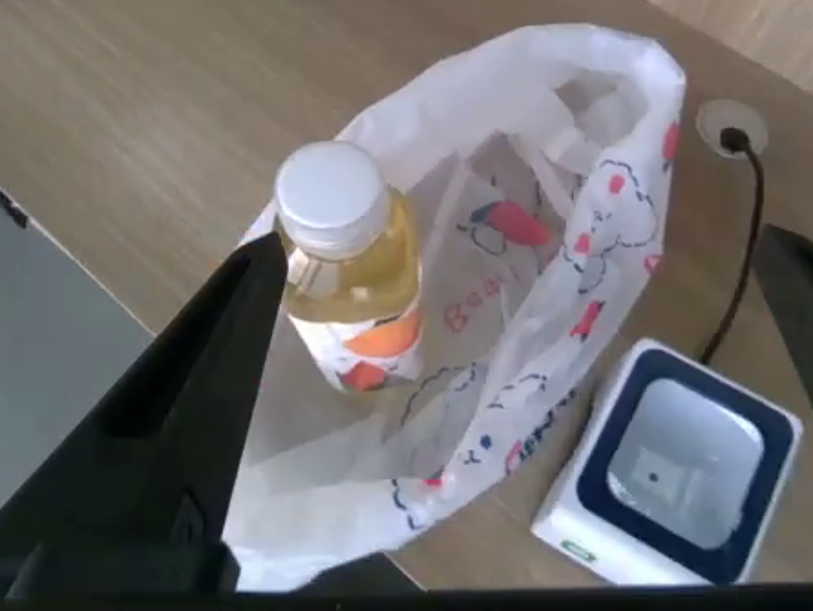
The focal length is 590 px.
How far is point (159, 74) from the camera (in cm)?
45.2
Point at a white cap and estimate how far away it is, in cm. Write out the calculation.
Position in the image: (331, 187)
Edge pixels: (305, 147), (358, 254)
Apparent size = √((358 - 305)² + (254 - 147)²) = 119 px
Real size ≈ 3.8 cm
Depth = focal length · real size / apparent size = 590 · 3.8 / 119 = 18.8 cm
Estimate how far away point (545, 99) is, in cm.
35.3
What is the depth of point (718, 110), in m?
0.464
